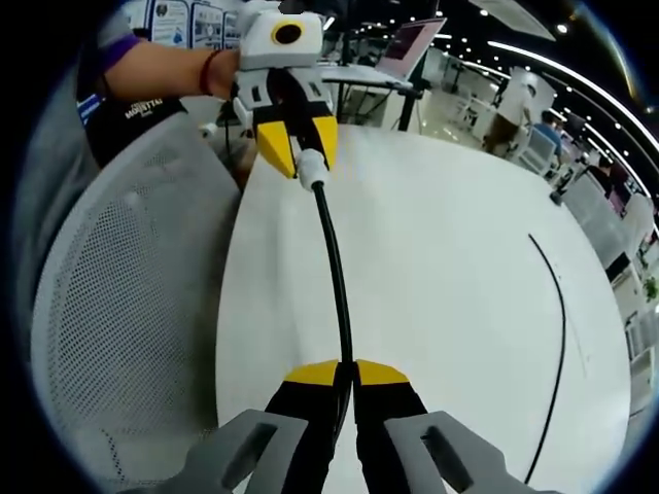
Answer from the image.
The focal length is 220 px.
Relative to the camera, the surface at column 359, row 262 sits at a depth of 25.2 centimetres.
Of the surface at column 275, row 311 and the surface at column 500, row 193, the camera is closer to the surface at column 275, row 311.
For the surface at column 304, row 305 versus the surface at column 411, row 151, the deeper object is the surface at column 411, row 151.
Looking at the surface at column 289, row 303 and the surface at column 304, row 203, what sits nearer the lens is the surface at column 289, row 303.
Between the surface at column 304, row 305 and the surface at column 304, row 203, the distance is 15.4 centimetres.
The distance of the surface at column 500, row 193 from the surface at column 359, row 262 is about 44.7 centimetres.
